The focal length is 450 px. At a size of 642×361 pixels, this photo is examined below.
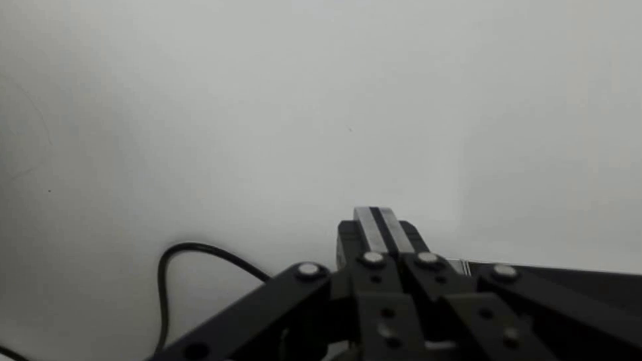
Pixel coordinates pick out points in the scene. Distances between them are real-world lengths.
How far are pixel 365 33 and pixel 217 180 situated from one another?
154 mm

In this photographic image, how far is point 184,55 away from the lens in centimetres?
28.6

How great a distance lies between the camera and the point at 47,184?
0.36 m

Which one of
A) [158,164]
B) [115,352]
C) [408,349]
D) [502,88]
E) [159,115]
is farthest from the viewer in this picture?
[115,352]

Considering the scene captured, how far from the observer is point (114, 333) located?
1.560 feet

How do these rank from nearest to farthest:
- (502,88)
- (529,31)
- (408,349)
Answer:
(408,349) → (529,31) → (502,88)

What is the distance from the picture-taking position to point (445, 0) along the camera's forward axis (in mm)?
258

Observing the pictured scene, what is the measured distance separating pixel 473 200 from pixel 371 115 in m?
0.10

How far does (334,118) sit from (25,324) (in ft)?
1.42

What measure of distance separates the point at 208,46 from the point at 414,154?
0.506 ft

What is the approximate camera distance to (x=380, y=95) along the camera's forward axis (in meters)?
0.29

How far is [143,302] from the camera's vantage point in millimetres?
439

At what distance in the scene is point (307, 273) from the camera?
0.383 feet

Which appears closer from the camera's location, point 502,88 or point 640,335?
point 640,335

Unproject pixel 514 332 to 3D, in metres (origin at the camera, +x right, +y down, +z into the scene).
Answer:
(0.038, 0.030, 0.094)

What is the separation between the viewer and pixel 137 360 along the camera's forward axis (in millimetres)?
503

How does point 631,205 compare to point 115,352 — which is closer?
point 631,205

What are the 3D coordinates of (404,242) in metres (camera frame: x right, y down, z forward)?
(0.026, 0.020, 0.144)

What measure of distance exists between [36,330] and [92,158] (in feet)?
0.91

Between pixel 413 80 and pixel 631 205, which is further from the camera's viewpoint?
pixel 631 205

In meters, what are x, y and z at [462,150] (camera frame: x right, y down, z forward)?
(0.094, -0.020, 0.312)

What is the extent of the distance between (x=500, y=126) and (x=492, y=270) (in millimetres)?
198

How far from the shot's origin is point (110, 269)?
41.4 cm
